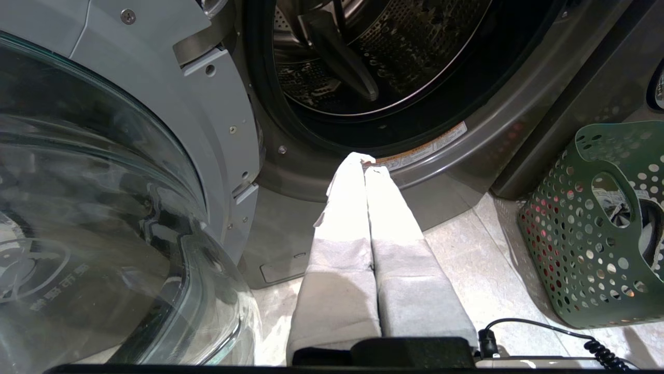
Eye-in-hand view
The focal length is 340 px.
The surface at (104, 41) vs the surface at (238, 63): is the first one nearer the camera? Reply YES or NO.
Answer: YES
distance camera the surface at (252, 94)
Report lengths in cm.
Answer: 39.5 cm
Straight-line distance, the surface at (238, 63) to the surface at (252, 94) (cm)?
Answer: 4.4 cm
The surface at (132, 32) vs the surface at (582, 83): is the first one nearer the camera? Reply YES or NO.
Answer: YES
